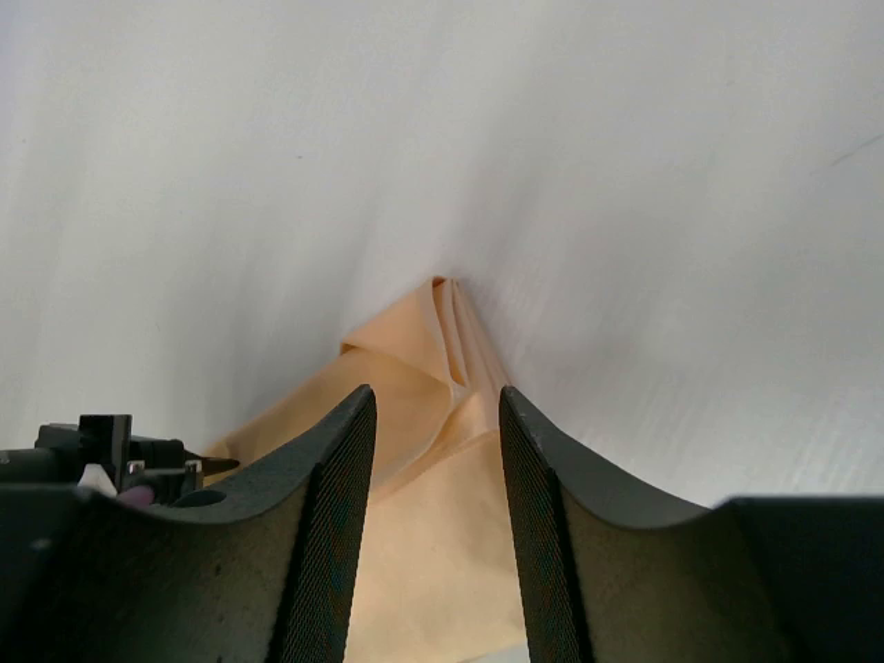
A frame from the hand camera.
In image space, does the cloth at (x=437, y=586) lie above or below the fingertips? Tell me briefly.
The cloth at (x=437, y=586) appears below the fingertips in the picture.
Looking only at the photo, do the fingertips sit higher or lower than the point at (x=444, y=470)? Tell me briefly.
The fingertips are higher in the photo.
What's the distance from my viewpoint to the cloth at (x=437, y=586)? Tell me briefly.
The range from the camera to the cloth at (x=437, y=586) is 26.8 cm.
